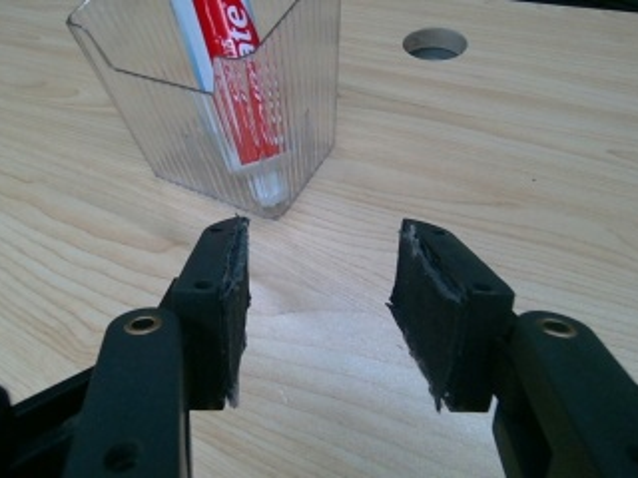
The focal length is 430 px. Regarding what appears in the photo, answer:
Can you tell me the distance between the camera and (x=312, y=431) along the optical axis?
0.598 feet

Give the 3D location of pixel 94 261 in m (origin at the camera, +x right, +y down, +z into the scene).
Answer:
(-0.130, 0.013, 0.242)

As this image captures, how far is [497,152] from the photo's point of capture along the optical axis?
0.896ft

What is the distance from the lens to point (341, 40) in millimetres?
365

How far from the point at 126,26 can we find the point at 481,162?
0.22 metres

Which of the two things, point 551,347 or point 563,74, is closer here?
point 551,347

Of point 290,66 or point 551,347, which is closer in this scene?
point 551,347

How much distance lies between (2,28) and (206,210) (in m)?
0.38

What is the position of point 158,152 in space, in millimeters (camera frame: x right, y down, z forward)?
(-94, -51, 248)

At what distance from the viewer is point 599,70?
0.31 metres

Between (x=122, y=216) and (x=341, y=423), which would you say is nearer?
(x=341, y=423)

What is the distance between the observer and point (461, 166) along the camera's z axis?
26.7 cm

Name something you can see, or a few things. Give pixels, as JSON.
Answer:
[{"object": "clear plastic holder", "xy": [210, 94]}]

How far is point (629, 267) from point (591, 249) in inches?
0.68

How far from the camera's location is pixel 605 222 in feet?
0.78

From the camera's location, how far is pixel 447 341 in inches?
3.10

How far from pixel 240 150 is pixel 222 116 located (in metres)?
0.02

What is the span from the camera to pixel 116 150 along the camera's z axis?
0.30 meters
